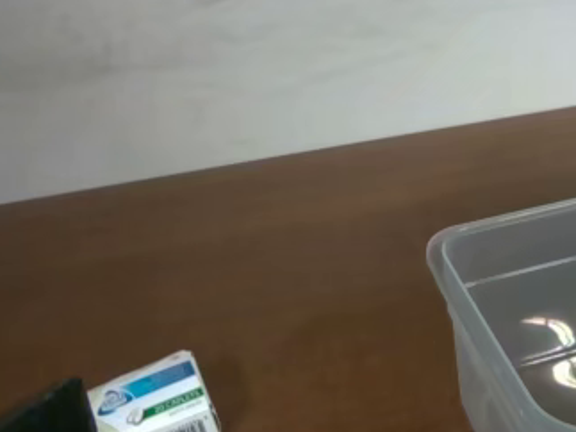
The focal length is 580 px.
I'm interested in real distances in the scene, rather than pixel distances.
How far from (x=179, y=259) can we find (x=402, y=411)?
0.793ft

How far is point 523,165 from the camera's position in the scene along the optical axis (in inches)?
20.26

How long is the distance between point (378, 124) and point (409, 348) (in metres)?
0.321

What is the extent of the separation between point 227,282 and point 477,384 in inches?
9.64

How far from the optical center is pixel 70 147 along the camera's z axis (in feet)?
2.018

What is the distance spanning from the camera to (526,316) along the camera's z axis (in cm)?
29.4

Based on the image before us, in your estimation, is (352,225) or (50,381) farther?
(352,225)

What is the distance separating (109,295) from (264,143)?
23.5 centimetres

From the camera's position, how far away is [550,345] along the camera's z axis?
1.006 ft

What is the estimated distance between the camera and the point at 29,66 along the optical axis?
57.7cm

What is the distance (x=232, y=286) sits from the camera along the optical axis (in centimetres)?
44.0

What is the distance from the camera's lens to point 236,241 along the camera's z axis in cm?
49.2

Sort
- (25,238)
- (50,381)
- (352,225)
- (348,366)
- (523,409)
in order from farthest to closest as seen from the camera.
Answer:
(25,238) → (352,225) → (50,381) → (348,366) → (523,409)

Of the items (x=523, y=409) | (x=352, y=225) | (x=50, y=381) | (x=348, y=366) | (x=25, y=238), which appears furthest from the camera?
(x=25, y=238)

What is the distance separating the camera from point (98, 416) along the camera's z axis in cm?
30.8

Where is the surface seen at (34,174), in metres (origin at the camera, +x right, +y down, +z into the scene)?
(-0.251, -0.043, 0.627)

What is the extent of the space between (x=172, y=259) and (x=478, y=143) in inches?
12.53

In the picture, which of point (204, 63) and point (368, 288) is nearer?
point (368, 288)

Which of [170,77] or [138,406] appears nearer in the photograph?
[138,406]

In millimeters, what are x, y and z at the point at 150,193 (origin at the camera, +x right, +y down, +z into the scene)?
(-133, -22, 605)

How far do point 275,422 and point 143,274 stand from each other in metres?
0.200

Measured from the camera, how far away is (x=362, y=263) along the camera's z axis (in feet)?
1.419

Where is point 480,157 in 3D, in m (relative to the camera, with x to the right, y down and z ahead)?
(0.188, -0.056, 0.544)
